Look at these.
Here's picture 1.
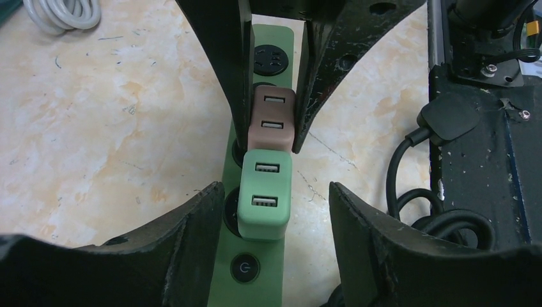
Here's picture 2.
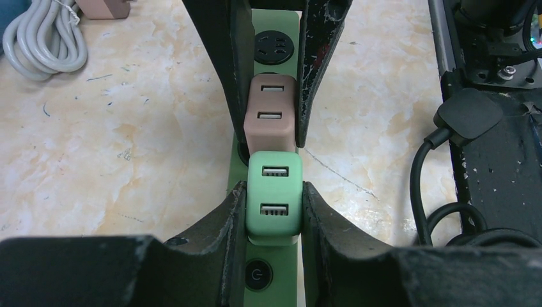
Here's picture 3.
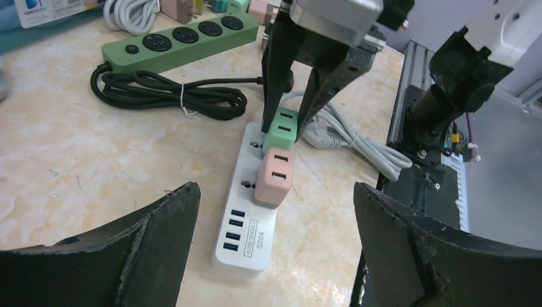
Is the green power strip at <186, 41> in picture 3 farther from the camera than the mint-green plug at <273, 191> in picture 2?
yes

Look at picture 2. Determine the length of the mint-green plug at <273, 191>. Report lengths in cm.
4.3

